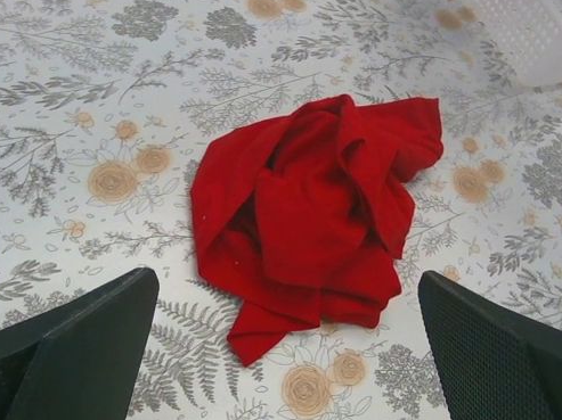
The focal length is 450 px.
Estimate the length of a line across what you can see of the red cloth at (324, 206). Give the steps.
Physical size ~ 18.4 cm
Endpoints: (296, 112), (359, 324)
Apparent size = sqrt((359 - 296)**2 + (324 - 112)**2) = 221 px
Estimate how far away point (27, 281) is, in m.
0.332
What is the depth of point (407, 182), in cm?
46.8
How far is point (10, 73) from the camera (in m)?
0.400
